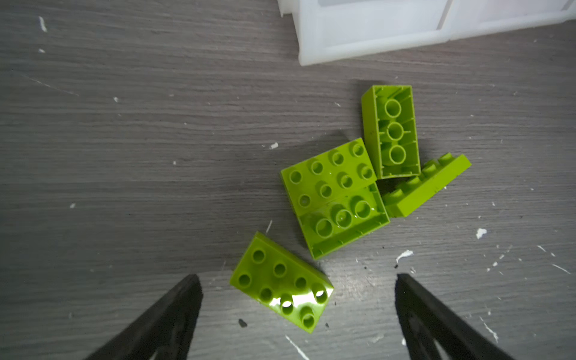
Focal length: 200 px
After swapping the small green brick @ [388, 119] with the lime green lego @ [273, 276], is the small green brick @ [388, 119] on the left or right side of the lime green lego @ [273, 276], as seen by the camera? Left
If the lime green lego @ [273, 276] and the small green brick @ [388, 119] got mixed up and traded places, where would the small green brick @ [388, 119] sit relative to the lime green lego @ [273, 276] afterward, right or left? Left
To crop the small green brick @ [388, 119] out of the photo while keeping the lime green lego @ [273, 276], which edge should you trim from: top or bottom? Top
